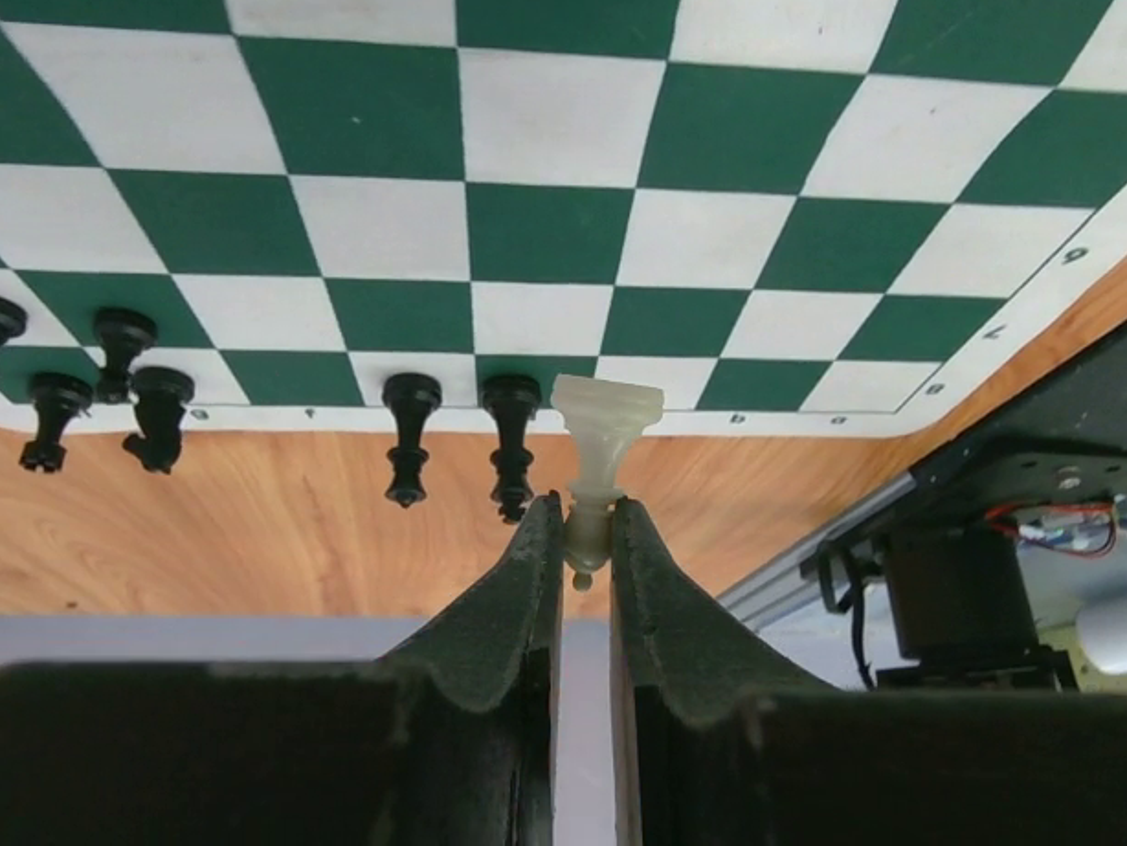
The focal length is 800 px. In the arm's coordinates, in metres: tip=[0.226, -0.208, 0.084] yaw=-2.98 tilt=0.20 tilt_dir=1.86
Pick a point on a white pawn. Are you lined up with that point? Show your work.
White pawn: at (608, 410)
Spot straight below the gripper: (586, 217)
Error right in the picture ≈ 0.002 m
Error up in the picture ≈ 0.021 m (measured parallel to the ground, though from here the point appears below the landing spot)
Picture right, in the arm's axes = (cos(yaw), sin(yaw)) = (cos(-2.98), sin(-2.98)) = (-0.987, -0.161)
Picture up, in the arm's axes = (-sin(yaw), cos(yaw)) = (0.161, -0.987)
Move = error right · picture right + error up · picture up = 0.002 · (-0.987, -0.161) + 0.021 · (0.161, -0.987) = (0.001, -0.021) m
Goal = tip + move = (0.226, -0.208) + (0.001, -0.021) = (0.227, -0.229) m
Distance to move = √(0.001² + (-0.021)²) = 0.021 m
Lined up (within 0.02 m)? 0.021 ≥ 0.02, so no
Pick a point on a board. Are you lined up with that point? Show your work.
Board: at (753, 189)
Spot straight below the gripper: (586, 217)
Error right in the picture ≈ 0.037 m
Error up in the picture ≈ 0.008 m
Picture right, in the arm's axes = (cos(yaw), sin(yaw)) = (cos(-2.98), sin(-2.98)) = (-0.987, -0.161)
Picture up, in the arm's axes = (-sin(yaw), cos(yaw)) = (0.161, -0.987)
Move = error right · picture right + error up · picture up = 0.037 · (-0.987, -0.161) + 0.008 · (0.161, -0.987) = (-0.035, -0.014) m
Goal = tip + move = (0.226, -0.208) + (-0.035, -0.014) = (0.191, -0.222) m
Distance to move = √((-0.035)² + (-0.014)²) = 0.038 m
Lined up (within 0.02 m)? 0.038 ≥ 0.02, so no
